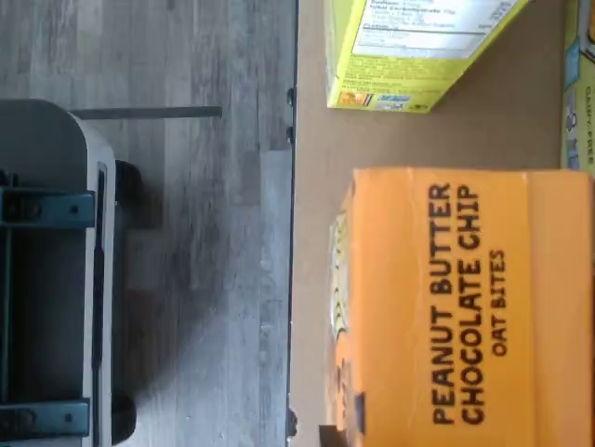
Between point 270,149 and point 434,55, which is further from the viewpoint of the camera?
point 270,149

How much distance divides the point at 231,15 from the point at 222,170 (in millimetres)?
285

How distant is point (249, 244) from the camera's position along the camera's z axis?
0.99 metres

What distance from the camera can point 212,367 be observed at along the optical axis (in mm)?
980

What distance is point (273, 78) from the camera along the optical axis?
1.02 metres

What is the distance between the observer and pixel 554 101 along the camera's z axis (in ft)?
0.87

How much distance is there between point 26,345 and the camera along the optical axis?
659mm

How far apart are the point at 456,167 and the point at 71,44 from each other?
97.2cm

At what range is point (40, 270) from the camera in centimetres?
66.5

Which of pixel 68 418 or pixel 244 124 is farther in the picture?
pixel 244 124

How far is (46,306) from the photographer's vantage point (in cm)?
66.2

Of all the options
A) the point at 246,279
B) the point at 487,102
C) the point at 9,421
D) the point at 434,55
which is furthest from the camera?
the point at 246,279

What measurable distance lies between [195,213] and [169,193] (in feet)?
0.20

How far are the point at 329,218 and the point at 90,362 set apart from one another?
0.51 metres

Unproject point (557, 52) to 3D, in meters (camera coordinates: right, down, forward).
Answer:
(0.118, -0.085, 0.265)

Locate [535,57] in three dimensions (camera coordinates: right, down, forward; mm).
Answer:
(108, -83, 266)

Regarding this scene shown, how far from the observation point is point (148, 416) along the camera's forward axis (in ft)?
3.21

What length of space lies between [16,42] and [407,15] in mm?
1080

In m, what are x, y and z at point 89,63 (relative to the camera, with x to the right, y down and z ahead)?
(-0.394, -0.309, 1.031)

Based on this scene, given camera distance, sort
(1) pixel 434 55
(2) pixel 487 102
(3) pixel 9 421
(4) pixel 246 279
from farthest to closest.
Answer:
(4) pixel 246 279
(3) pixel 9 421
(2) pixel 487 102
(1) pixel 434 55

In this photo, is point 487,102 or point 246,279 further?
point 246,279

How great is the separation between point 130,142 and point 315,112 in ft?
2.69

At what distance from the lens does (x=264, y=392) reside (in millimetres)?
975
